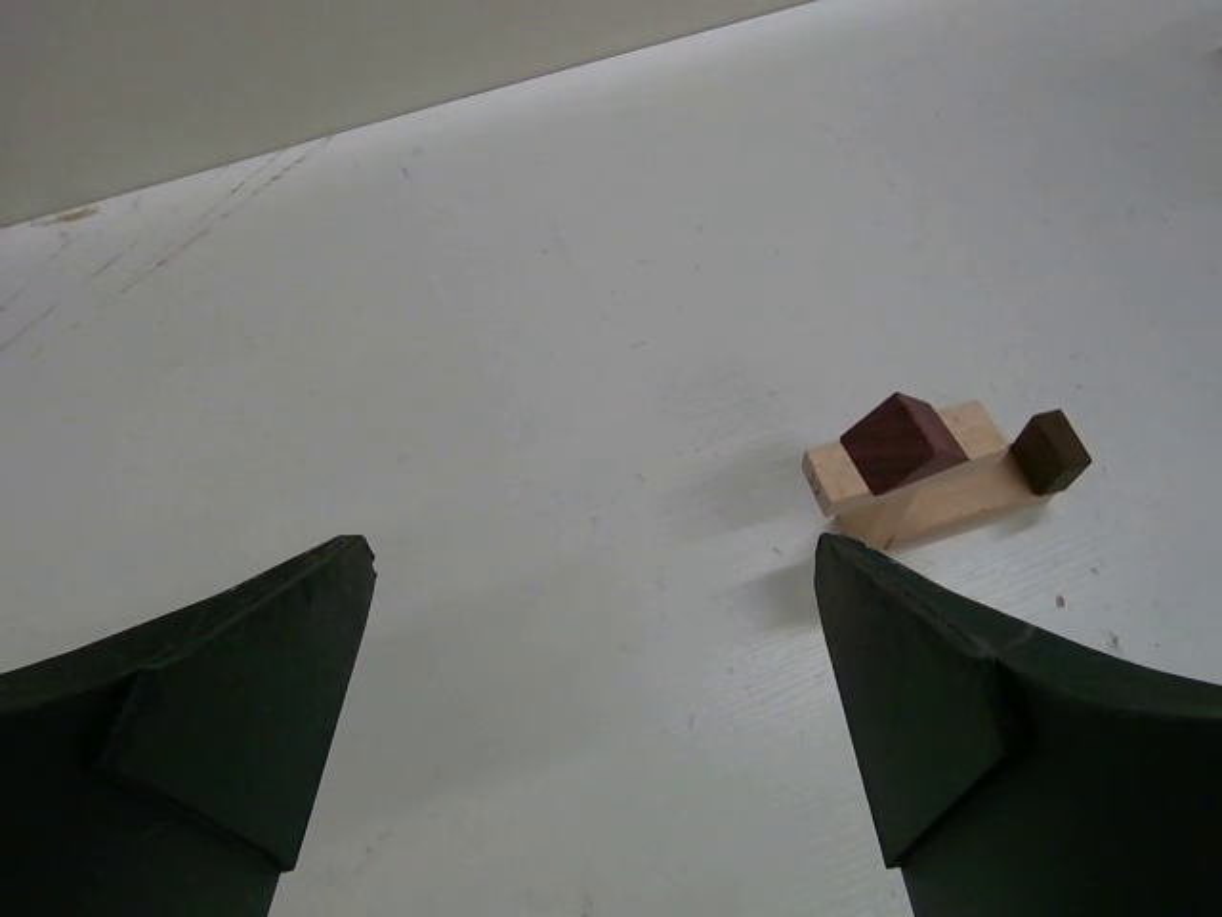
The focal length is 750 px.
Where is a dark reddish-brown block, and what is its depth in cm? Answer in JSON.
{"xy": [902, 444], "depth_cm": 28.0}
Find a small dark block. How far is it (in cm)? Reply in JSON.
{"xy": [1051, 453], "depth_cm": 33.9}
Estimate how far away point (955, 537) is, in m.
0.363
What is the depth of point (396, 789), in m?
0.328
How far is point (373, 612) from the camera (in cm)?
36.9
